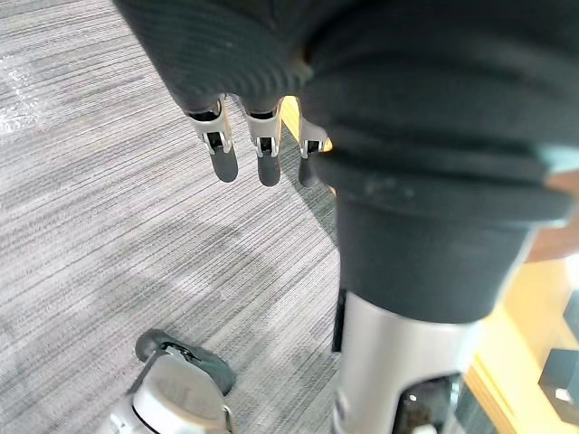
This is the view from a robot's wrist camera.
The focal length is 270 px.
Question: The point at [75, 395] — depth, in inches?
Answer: Depth: 16.4 in.

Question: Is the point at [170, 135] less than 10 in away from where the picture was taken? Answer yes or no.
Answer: no

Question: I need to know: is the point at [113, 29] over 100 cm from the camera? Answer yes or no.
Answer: no

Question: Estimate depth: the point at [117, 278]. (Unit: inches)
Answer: Roughly 18.4 in.

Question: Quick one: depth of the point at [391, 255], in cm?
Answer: About 6.4 cm.

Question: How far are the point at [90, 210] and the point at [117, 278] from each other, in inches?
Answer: About 5.2 in apart.

